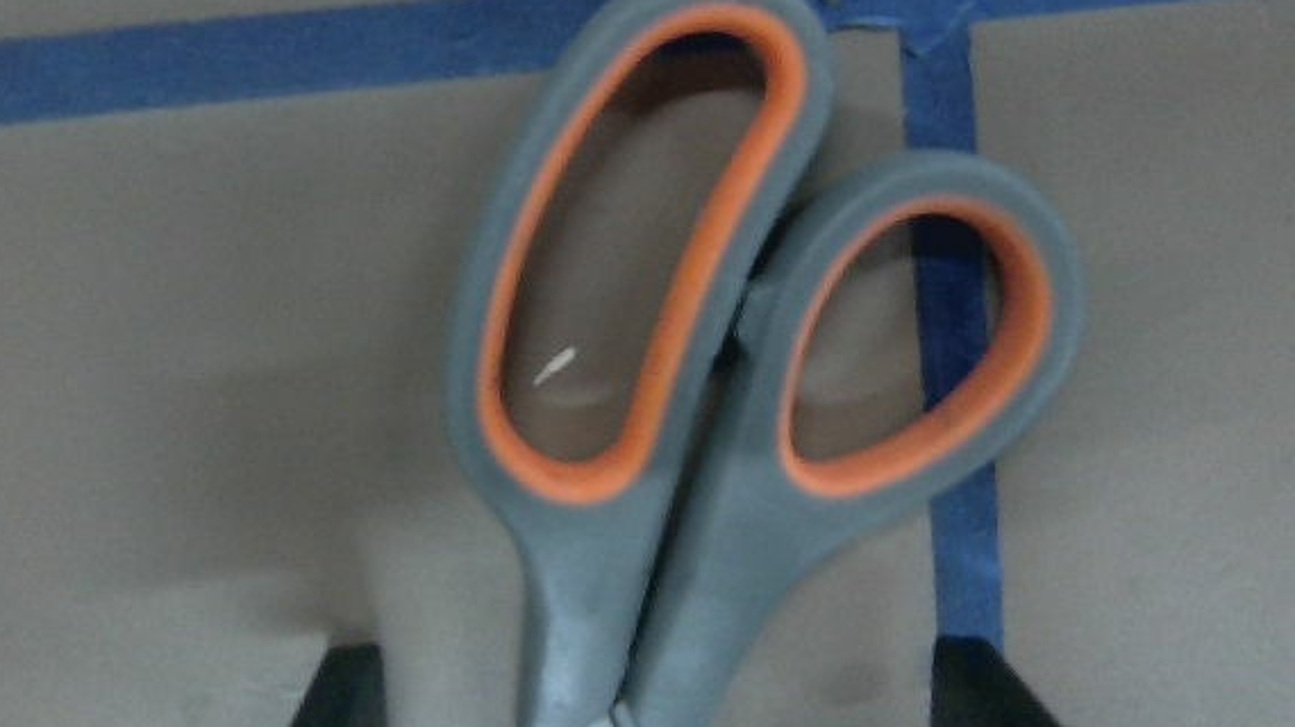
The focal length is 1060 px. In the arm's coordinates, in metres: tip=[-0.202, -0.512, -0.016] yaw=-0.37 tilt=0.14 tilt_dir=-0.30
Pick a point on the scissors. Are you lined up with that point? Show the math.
Scissors: at (707, 548)
Where the gripper would land: (650, 680)
Gap right in the image ≈ 0.005 m
Gap up in the image ≈ 0.026 m
Image right, in the arm's axes = (cos(yaw), sin(yaw)) = (cos(-0.37), sin(-0.37)) = (0.932, -0.362)
Image up, in the arm's axes = (-sin(yaw), cos(yaw)) = (0.362, 0.932)
Move = gap right × image right + gap up × image up = 0.005 × (0.932, -0.362) + 0.026 × (0.362, 0.932) = (0.014, 0.022) m
Goal = tip + move = (-0.202, -0.512) + (0.014, 0.022) = (-0.188, -0.490) m
Length of the move = √(0.014² + 0.022²) = 0.026 m
Lined up (within 0.02 m)? 0.026 ≥ 0.02, so no
